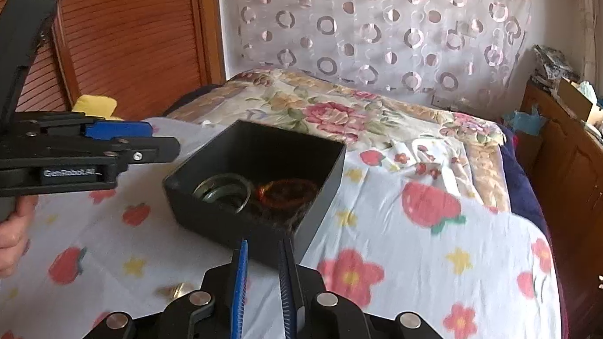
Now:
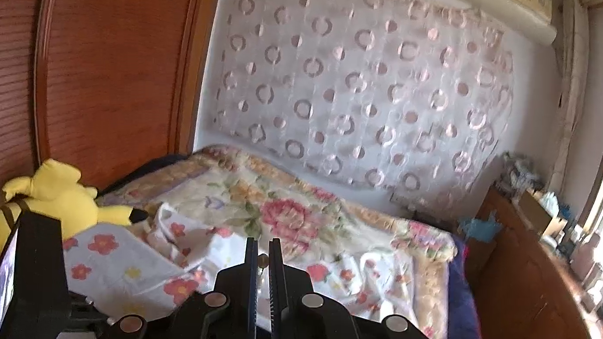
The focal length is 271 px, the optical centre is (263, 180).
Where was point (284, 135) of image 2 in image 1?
[314, 54]
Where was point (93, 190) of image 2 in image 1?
hidden
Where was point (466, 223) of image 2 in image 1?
[510, 118]
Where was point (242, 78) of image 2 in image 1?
[260, 9]
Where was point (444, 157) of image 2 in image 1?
[476, 53]
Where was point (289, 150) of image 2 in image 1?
[322, 67]
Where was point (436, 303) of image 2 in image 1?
[496, 184]
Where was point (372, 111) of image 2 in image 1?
[395, 15]
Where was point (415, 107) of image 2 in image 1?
[436, 7]
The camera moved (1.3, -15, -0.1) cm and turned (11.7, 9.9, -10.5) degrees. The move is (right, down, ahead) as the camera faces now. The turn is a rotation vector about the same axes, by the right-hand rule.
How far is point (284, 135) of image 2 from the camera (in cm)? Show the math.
Same point in image 1: (314, 54)
Lens distortion: too large to triangulate
Depth ≈ 207.9 cm
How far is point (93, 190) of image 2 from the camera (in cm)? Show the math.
Same point in image 1: hidden, so can't triangulate
Depth ≈ 81.1 cm
